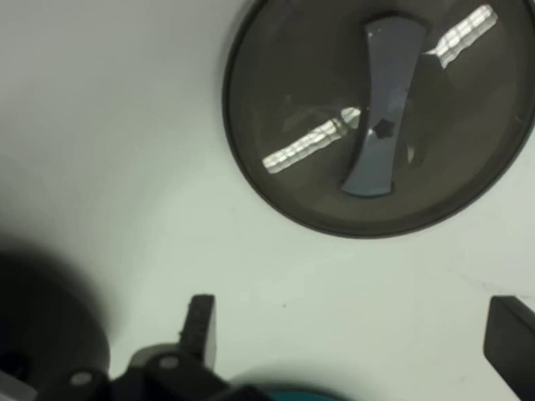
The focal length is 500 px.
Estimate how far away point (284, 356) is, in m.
0.273
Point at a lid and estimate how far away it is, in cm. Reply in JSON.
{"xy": [384, 90], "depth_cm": 16.7}
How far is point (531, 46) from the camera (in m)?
0.166
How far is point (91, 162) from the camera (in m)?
0.211
